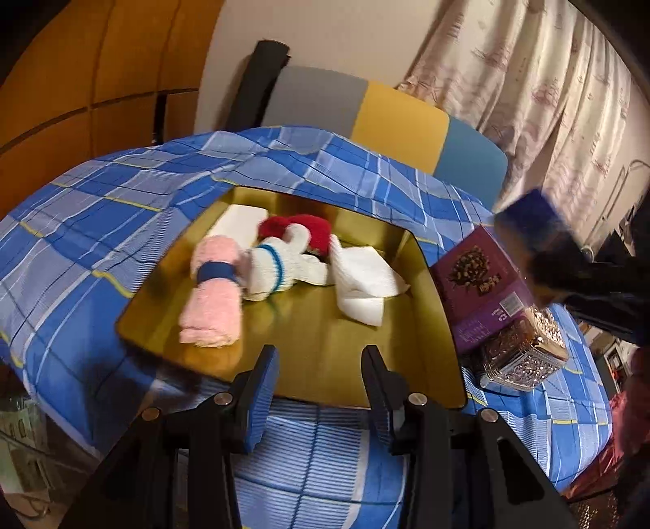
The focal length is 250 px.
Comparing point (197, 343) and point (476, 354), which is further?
point (476, 354)

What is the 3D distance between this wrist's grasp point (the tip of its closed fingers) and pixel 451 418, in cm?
7.8

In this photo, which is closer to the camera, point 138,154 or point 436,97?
point 138,154

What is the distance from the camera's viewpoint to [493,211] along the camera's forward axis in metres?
1.072

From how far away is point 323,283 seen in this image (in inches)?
11.28

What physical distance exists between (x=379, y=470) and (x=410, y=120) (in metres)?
1.120

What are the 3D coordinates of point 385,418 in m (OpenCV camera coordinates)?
(0.022, 0.045, 0.073)

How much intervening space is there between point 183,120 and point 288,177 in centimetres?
100.8

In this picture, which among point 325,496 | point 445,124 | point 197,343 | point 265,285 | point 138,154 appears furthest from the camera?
point 445,124

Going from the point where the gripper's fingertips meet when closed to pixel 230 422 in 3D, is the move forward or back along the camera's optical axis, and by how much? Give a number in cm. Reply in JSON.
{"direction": "back", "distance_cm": 6.1}

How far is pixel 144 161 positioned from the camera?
0.463 meters

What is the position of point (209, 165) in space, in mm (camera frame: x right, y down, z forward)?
(-254, -274, 492)

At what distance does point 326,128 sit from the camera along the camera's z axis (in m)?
0.879

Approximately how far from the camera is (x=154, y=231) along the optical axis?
29.1 cm

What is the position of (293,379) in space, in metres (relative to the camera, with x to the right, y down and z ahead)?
(-0.022, 0.080, 0.201)

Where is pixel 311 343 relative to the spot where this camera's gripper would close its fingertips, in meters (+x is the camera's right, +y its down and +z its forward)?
(-0.007, 0.021, 0.102)

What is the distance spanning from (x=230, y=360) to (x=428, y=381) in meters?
0.189

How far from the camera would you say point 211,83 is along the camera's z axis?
0.957 m

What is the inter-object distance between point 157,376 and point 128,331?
0.045m

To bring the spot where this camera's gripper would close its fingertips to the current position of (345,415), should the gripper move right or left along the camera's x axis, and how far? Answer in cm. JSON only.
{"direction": "right", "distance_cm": 2.2}

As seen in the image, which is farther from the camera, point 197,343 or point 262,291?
point 262,291

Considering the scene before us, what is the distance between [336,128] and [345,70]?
1.352ft

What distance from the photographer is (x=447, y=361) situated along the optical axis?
204mm

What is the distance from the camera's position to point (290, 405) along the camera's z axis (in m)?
0.182

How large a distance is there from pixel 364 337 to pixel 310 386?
0.269 ft

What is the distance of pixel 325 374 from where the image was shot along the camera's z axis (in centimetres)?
21.3

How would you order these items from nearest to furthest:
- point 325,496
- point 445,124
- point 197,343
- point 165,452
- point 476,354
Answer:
point 165,452
point 325,496
point 197,343
point 476,354
point 445,124
